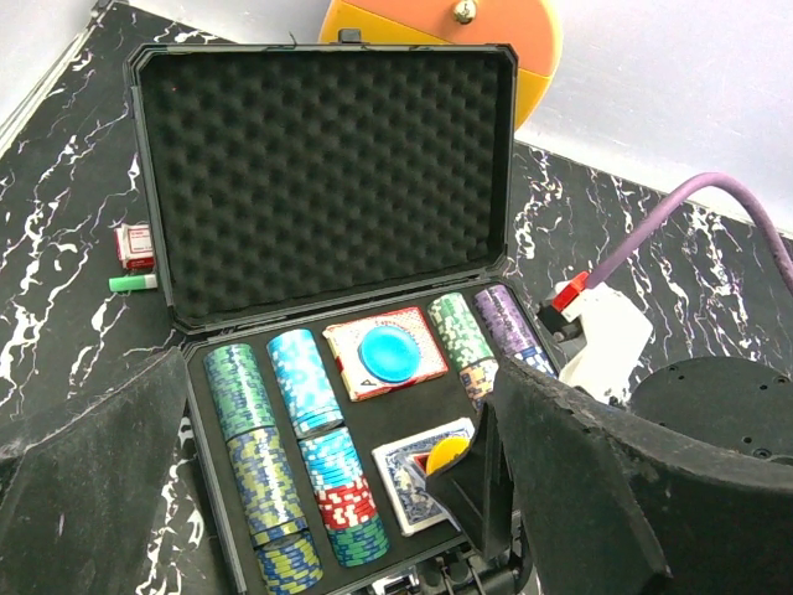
I'm aiming for the blue disc @ (x=388, y=350): left or right from here?
I'd say right.

how far r the fingers from the yellow disc @ (x=436, y=464)
In cm, please.
26.8 cm, roughly.

What is the remaining forward travel for the fingers to reach the blue disc @ (x=388, y=350) (cm)?
It's 17.1 cm.

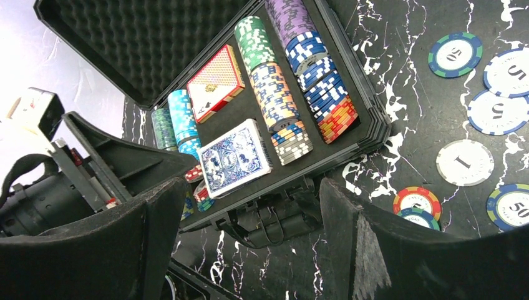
I'm aiming for the white-grey poker chip @ (x=465, y=159): left or right from here?
I'd say right.

What is the remaining forward travel for the fingers to reach the white-grey poker chip @ (x=465, y=159) (cm)?
It's 5.7 cm.

